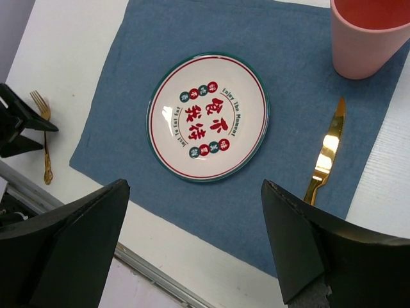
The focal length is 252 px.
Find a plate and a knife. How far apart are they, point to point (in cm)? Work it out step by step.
Plate: at (208, 117), depth ≈ 39.4 cm
Knife: at (325, 154), depth ≈ 32.5 cm
Offset across the image ≈ 16.3 cm
Depth offset = 39.4 - 32.5 = 6.9 cm
Distance = √(offset across the image² + depth offset²) = √(16.3² + 6.9²) = 17.7 cm
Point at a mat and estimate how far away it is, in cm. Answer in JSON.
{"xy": [128, 128], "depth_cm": 45.5}
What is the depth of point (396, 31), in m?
0.208
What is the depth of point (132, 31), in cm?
47.9
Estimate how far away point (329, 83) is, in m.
0.333
